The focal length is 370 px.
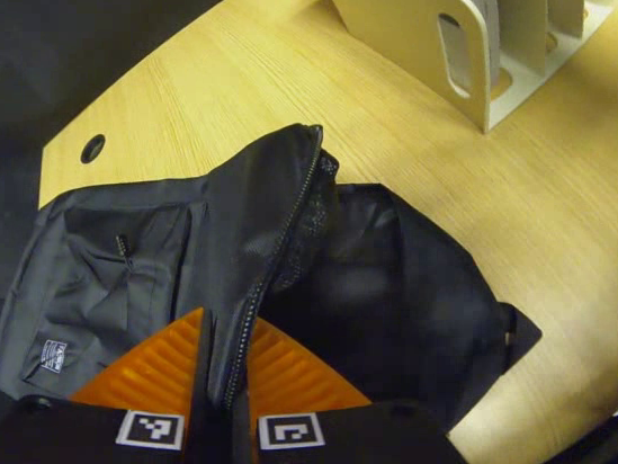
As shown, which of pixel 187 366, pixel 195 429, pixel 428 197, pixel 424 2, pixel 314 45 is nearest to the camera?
pixel 195 429

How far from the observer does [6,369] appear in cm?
25.0

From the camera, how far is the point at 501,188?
0.259 metres

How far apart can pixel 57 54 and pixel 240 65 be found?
31.6 centimetres

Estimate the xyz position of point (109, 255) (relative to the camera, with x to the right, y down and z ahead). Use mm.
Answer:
(-175, 29, 287)

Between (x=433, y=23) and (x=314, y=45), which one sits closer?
(x=433, y=23)

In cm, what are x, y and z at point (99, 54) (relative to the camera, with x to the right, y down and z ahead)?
(-33.4, -32.8, 44.8)

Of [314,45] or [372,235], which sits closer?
[372,235]

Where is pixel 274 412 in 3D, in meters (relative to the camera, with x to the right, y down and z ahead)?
(-0.006, 0.056, 0.087)

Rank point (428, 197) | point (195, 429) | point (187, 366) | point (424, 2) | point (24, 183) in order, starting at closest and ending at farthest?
1. point (195, 429)
2. point (187, 366)
3. point (424, 2)
4. point (428, 197)
5. point (24, 183)

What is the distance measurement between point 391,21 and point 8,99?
607 millimetres

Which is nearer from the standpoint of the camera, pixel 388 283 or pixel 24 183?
pixel 388 283

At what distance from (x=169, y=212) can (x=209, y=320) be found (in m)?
0.206

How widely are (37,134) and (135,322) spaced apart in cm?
53.4

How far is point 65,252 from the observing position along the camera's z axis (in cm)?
30.0

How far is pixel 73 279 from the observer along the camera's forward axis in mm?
289

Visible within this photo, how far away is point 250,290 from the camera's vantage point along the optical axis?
4.97 inches

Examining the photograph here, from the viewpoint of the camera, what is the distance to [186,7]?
0.458 metres

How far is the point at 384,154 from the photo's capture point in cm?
30.5

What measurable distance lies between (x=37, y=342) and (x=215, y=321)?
11.30 inches

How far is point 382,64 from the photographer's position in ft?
1.103

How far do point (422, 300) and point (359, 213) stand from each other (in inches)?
2.93

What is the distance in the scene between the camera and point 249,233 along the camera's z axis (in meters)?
0.139
